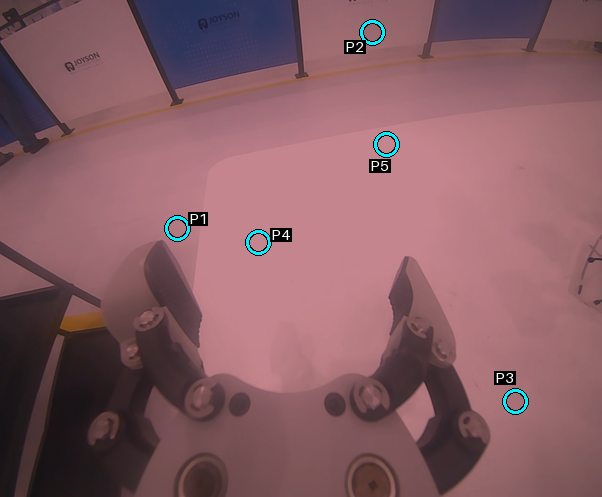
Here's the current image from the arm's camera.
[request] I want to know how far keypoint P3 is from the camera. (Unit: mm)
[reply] 177 mm or so.
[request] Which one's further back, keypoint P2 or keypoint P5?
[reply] It would be keypoint P2.
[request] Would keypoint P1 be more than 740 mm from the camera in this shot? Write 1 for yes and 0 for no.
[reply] 1
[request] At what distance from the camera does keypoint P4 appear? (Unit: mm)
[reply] Its depth is about 317 mm.
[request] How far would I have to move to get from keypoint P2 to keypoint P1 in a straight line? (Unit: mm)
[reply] Straight line: 2833 mm.
